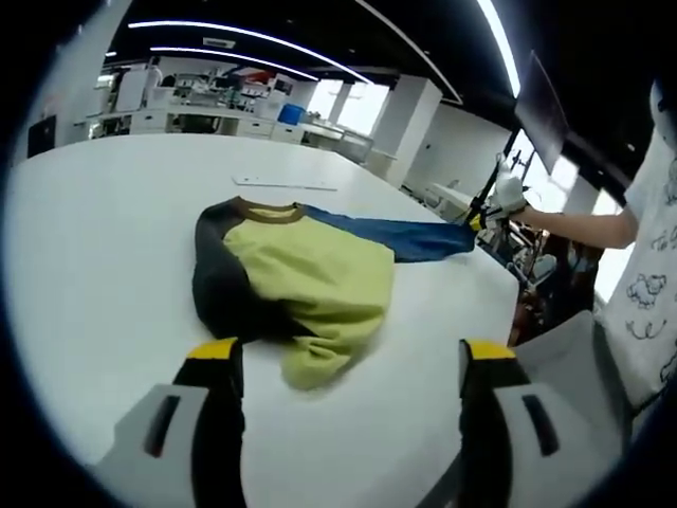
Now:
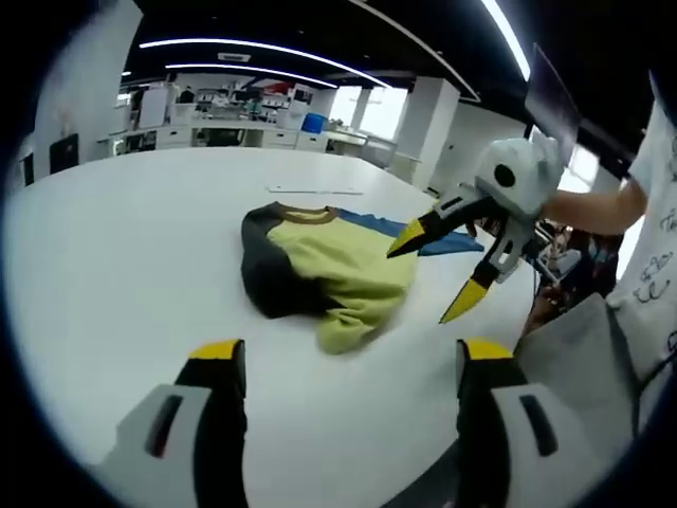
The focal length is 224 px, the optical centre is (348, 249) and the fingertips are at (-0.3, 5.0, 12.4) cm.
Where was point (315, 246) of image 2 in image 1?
[277, 257]
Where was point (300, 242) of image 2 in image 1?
[260, 252]
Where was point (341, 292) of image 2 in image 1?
[310, 316]
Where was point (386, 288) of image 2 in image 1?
[362, 309]
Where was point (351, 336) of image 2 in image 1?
[324, 370]
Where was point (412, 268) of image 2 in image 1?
[389, 279]
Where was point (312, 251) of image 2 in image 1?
[274, 263]
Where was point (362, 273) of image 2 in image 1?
[334, 292]
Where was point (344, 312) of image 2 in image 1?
[314, 342]
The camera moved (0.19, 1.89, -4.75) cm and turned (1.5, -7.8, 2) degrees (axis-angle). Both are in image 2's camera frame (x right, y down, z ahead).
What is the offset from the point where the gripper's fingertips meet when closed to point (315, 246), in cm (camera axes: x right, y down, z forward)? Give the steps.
In image 1: (277, 257)
Lens distortion: small
Corrected for the turn = (277, 257) rotated by (-1.5, 7.8, -2) degrees = (310, 264)
Parallax in y = 264 - 246 = 18 px
Pixels from centre = 264 - 249 = 15 px
Depth = (focal length * move down - pixels from centre * move ahead) / parallax = (224 * 1.89 - 15 * (-4.75)) / 18 = (423.36 - (-71.25)) / 18 = 494.61 / 18 = 27.5 cm
Right of the camera = (x - centre x) * depth / focal length = (315 - 348) * 27.5 / 224 = -4.1 cm
Down from the camera = (y - centre y) * depth / focal length = (246 - 249) * 27.5 / 224 = -0.4 cm
Offset = (right, down, depth) - fingertips = (-4.1, -0.4, 27.5) - (-0.3, 5.0, 12.4) = (-3.8, -5.4, 15.1) cm
Is that point where the fingertips would close? no
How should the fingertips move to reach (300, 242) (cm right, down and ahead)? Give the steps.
In image 1: (260, 252)
Lens distortion: small
Corrected for the turn = (260, 252) rotated by (-1.5, 7.8, -2) degrees = (294, 260)
Parallax in y = 260 - 242 = 18 px
Pixels from centre = 260 - 249 = 11 px
Depth = (focal length * move down - pixels from centre * move ahead) / parallax = (224 * 1.89 - 11 * (-4.75)) / 18 = (423.36 - (-52.25)) / 18 = 475.61 / 18 = 26.4 cm
Right of the camera = (x - centre x) * depth / focal length = (300 - 348) * 26.4 / 224 = -5.7 cm
Down from the camera = (y - centre y) * depth / focal length = (242 - 249) * 26.4 / 224 = -0.8 cm
Offset = (right, down, depth) - fingertips = (-5.7, -0.8, 26.4) - (-0.3, 5.0, 12.4) = (-5.4, -5.8, 14.0) cm
Is that point where the fingertips would close? no
